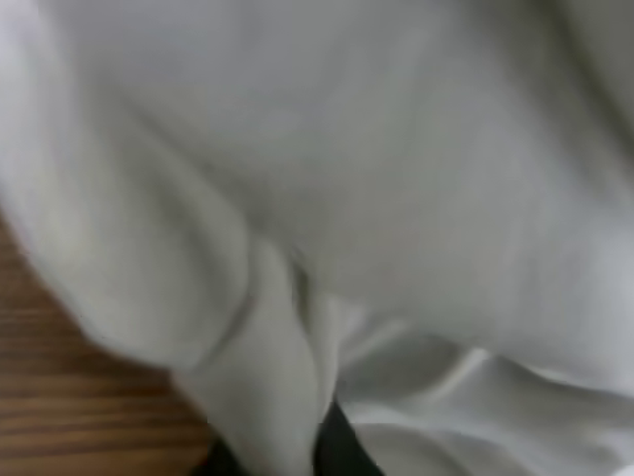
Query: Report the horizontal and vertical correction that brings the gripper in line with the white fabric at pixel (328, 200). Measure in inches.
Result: Right by 0.3 inches, then up by 1.7 inches.
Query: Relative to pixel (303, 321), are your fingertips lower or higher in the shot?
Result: Lower.
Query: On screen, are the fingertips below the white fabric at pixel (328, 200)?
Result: Yes.
